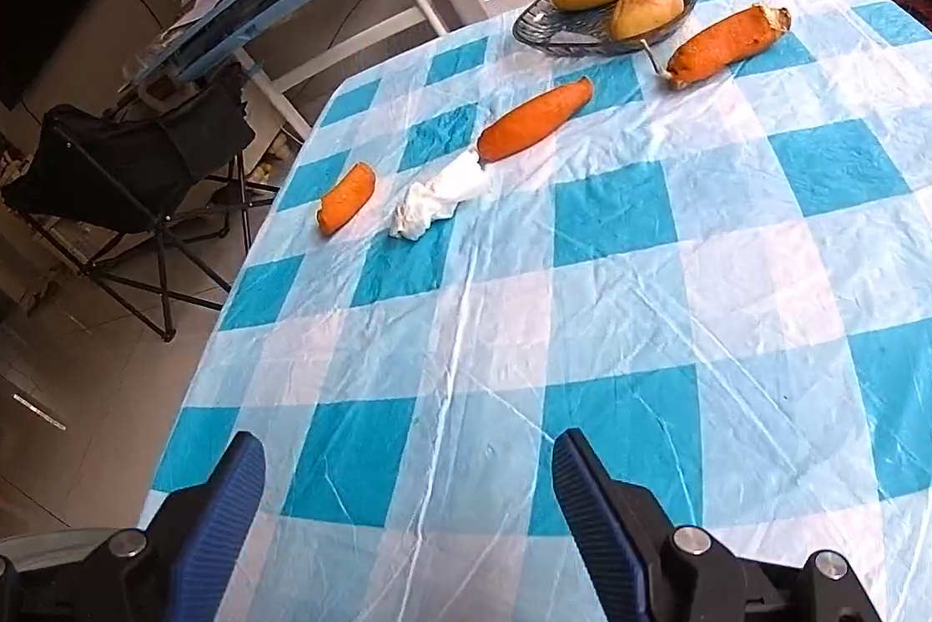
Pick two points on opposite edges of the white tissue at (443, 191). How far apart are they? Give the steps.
True size ≈ 5.7 cm
Endpoints: (390, 227), (481, 167)
Size in pixels = √((481 − 390)² + (227 − 167)²) = 109 px
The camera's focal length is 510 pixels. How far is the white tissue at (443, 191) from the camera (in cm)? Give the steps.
Depth = focal length × true size / size in pixels = 510 × 5.7 / 109 = 26.7 cm
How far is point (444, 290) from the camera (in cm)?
23.0
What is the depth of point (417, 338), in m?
0.22
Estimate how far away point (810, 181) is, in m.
0.15
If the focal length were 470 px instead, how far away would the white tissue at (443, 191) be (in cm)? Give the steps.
Depth = focal length × true size / size in pixels = 470 × 5.7 / 109 = 24.6 cm
